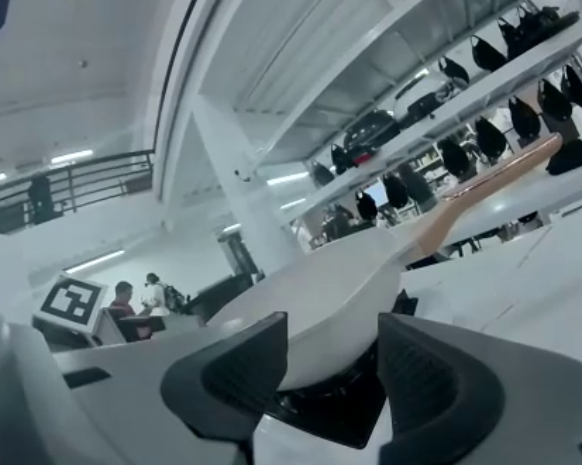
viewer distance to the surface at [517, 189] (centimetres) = 57
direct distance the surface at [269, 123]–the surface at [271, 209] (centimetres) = 173
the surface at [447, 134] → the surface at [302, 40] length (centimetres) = 167
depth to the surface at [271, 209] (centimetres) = 150
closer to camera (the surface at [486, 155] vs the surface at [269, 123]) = surface at [486, 155]
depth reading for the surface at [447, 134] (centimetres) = 94
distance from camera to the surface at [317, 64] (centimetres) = 201
